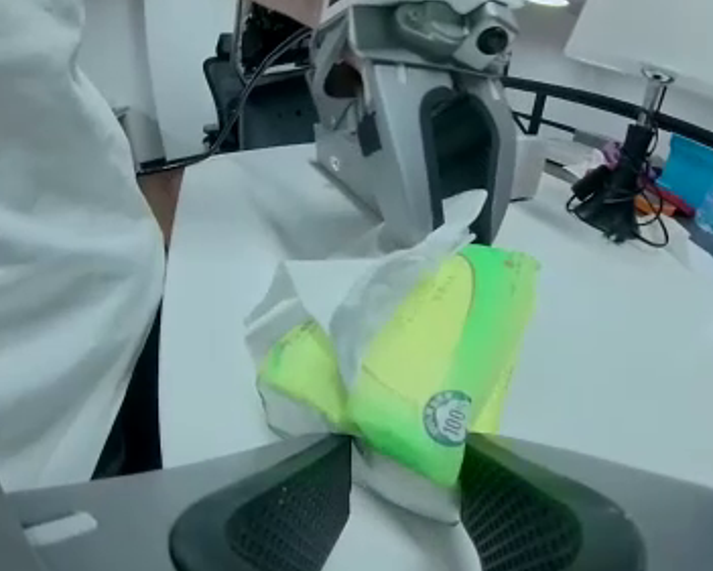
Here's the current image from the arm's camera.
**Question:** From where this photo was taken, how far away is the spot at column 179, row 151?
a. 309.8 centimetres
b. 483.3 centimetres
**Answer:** a

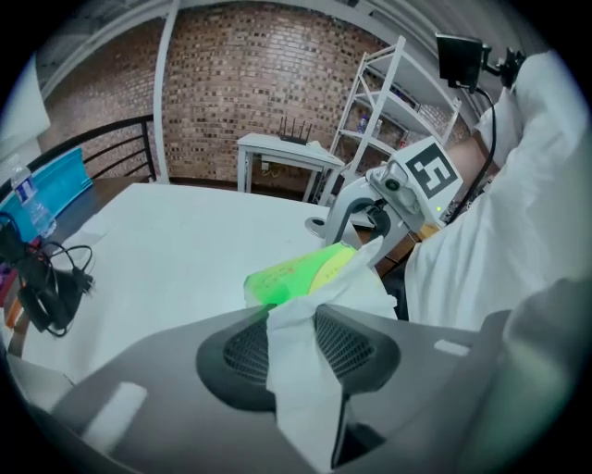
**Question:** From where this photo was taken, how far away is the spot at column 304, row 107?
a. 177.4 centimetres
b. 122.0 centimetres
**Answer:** b

